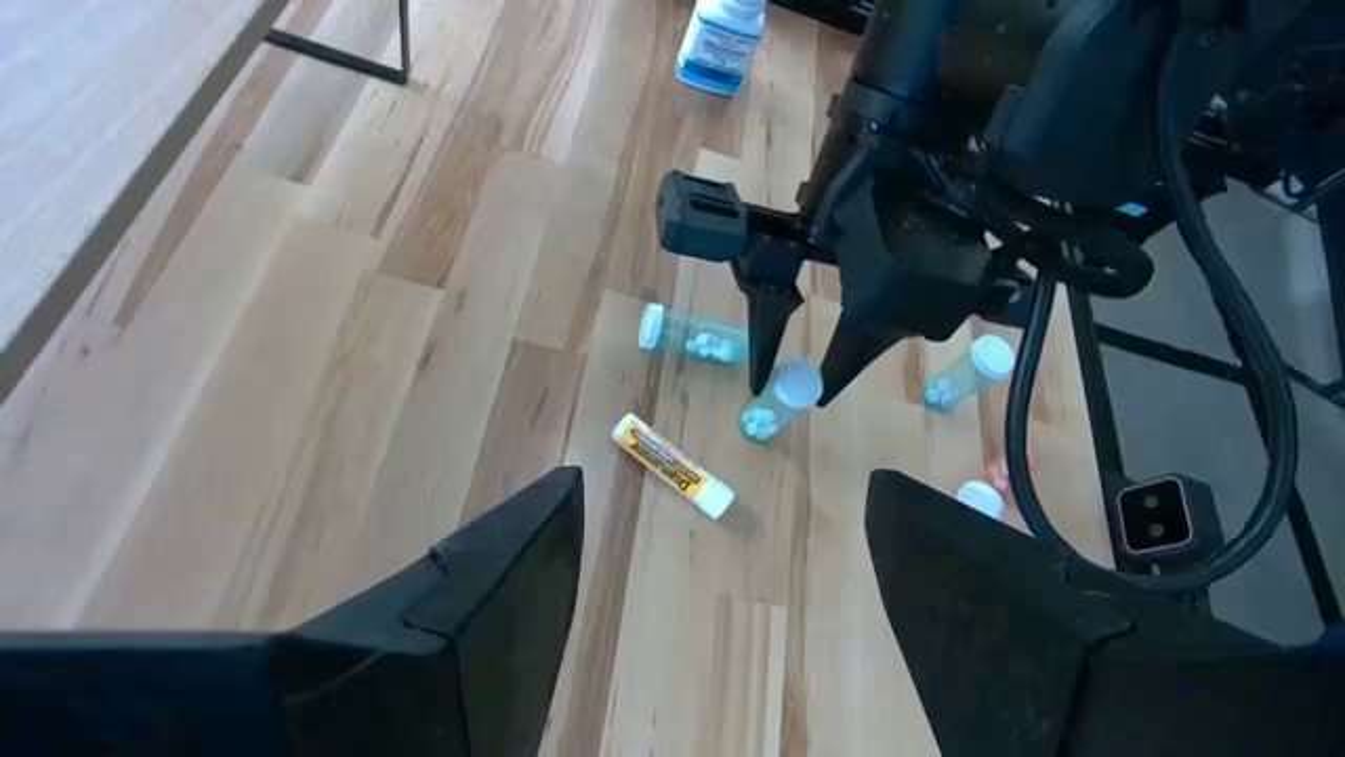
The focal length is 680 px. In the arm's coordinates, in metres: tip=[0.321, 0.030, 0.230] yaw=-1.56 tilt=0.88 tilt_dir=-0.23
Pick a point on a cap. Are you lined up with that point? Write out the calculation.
Cap: at (992, 350)
Going straight down, the gripper lands at: (556, 667)
Error right in the image ≈ 0.237 m
Error up in the image ≈ 0.175 m
Image right, in the arm's axes = (cos(yaw), sin(yaw)) = (cos(-1.56), sin(-1.56)) = (0.011, -1.000)
Image up, in the arm's axes = (-sin(yaw), cos(yaw)) = (1.000, 0.011)
Move = error right · image right + error up · image up = 0.237 · (0.011, -1.000) + 0.175 · (1.000, 0.011) = (0.178, -0.235) m
Goal = tip + move = (0.321, 0.030) + (0.178, -0.235) = (0.499, -0.205) m
Length of the move = √(0.178² + (-0.235)²) = 0.295 m
Lined up (within 0.02 m)? 0.295 ≥ 0.02, so no
